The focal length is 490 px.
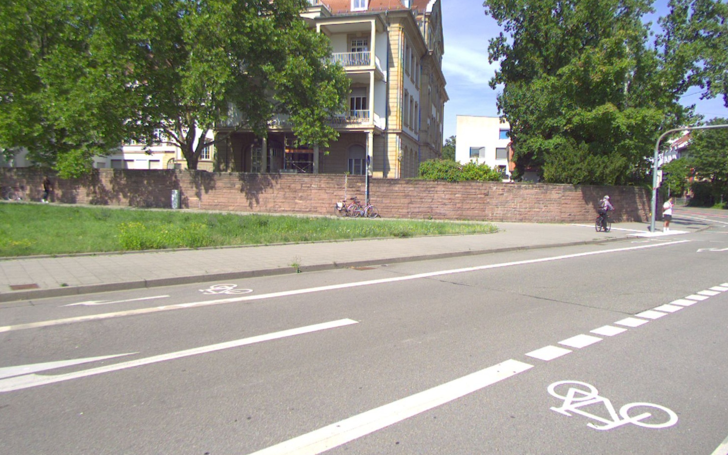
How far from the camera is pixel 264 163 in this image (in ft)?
129

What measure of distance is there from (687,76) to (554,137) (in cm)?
820

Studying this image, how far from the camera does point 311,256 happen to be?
11397mm

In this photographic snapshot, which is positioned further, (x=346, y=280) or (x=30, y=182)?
(x=30, y=182)

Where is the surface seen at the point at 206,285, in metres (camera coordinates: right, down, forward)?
(-2.67, 0.95, 8.33)

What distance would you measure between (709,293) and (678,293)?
538 mm

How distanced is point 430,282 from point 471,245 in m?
6.16

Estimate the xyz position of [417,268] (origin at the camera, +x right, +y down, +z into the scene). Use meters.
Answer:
(1.18, 0.86, 10.88)

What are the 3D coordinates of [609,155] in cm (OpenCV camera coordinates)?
(1440, -406, 2887)

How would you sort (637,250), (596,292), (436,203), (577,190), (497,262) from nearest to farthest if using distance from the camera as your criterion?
1. (596,292)
2. (497,262)
3. (637,250)
4. (436,203)
5. (577,190)

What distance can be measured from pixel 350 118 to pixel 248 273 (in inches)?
1157

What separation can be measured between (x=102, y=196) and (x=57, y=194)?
4127mm

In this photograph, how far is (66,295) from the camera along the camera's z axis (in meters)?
7.29

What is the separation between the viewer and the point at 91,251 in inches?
406

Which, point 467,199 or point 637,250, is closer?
point 637,250

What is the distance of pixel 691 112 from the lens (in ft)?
97.8

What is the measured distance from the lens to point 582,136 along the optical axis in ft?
103

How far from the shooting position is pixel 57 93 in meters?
27.0

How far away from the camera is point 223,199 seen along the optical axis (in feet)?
96.1

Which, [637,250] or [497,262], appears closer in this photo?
[497,262]

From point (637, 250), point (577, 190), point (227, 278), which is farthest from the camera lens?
point (577, 190)

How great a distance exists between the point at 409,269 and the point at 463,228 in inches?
336

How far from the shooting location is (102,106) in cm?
2627
